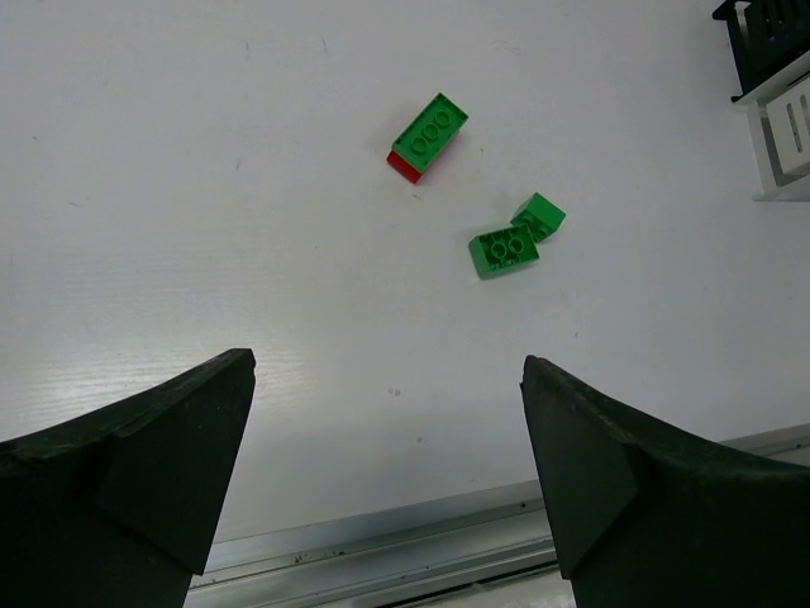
Operator: If this photo were printed on thin paper and viewed from the front, which side would the green lego at x=541, y=215 be on, right or left?
Robot: right
Operator: Which side of the green lego at x=541, y=215 would you tap to send it toward the middle of the picture, left or right?
Robot: right
